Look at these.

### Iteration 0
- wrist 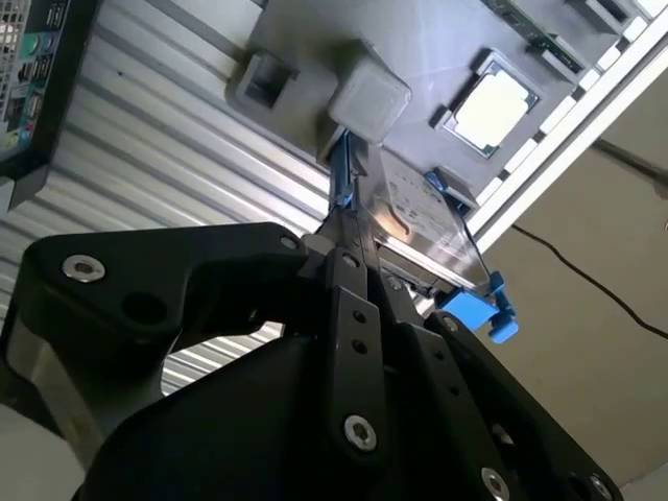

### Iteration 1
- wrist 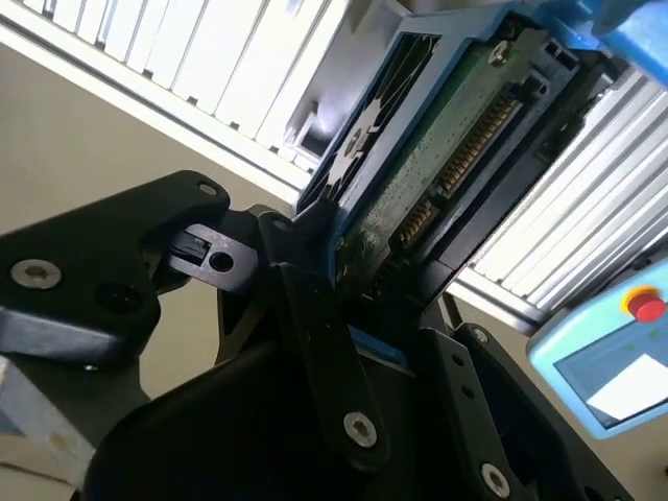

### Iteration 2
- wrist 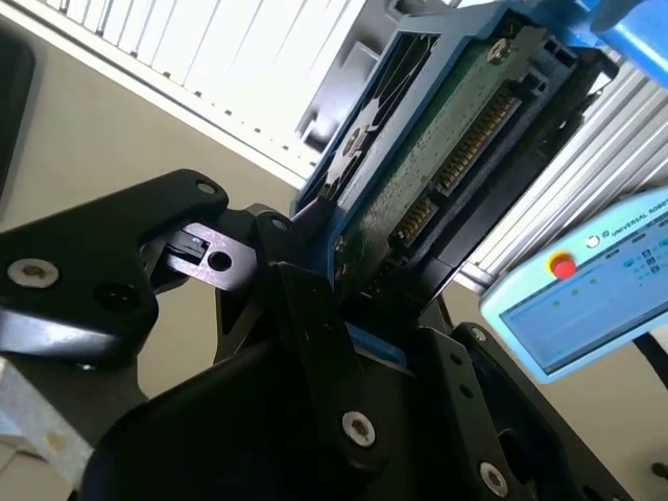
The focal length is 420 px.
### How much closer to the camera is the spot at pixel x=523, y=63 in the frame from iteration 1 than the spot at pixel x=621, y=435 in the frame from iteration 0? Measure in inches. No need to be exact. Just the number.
76

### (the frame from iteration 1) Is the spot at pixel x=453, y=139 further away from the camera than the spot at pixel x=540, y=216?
no

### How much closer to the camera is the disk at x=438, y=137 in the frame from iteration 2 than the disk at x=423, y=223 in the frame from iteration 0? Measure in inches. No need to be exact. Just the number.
6

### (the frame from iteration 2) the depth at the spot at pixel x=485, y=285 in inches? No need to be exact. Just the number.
24

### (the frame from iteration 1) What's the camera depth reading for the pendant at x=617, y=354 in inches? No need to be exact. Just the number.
18

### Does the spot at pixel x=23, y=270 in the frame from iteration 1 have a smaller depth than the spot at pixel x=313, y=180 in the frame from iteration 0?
yes

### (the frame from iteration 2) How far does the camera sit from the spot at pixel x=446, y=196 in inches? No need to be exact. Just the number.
4

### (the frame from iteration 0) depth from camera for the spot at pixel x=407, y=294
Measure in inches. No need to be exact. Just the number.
5

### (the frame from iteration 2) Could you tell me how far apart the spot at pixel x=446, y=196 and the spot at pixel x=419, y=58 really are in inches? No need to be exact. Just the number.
3

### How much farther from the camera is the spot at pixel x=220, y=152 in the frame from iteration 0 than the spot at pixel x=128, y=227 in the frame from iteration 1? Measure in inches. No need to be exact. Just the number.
10

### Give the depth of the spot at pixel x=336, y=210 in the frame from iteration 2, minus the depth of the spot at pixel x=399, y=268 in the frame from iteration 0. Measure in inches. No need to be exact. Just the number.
-3

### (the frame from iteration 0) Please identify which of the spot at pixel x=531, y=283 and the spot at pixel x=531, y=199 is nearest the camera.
spot at pixel x=531, y=199

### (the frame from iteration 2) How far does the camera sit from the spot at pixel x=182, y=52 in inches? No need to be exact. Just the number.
19

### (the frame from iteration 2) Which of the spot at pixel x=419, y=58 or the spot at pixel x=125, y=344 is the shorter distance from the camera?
spot at pixel x=125, y=344

